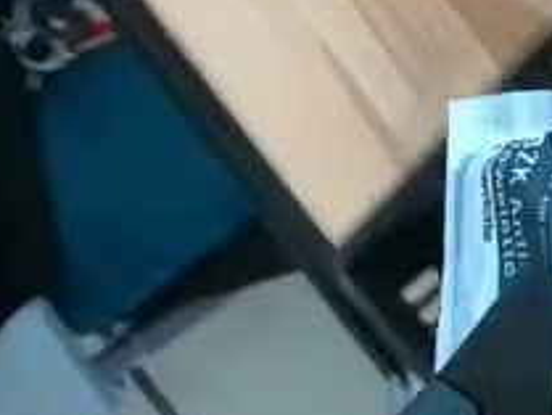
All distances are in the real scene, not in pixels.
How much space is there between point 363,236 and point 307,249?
94mm

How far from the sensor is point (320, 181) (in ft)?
0.949

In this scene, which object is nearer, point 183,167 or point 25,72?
point 183,167

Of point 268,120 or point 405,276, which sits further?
point 268,120

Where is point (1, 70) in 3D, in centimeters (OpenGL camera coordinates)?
(-19.0, 9.9, -67.9)

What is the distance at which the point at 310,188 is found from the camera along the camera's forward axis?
29.4 cm

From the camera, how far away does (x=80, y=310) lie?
75.0 cm

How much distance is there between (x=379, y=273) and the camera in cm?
22.0

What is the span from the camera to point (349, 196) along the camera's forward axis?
28.3 cm

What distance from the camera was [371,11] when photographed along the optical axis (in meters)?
0.248

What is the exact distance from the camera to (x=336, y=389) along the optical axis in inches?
53.49

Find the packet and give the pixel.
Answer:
(542,207)

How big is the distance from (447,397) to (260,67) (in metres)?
0.225

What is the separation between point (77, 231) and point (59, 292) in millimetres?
55

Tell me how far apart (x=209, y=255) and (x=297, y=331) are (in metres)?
0.691

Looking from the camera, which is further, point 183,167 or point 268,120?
point 183,167

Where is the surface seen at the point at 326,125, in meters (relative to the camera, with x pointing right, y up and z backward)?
(0.016, 0.026, -0.277)

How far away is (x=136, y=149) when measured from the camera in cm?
65.3
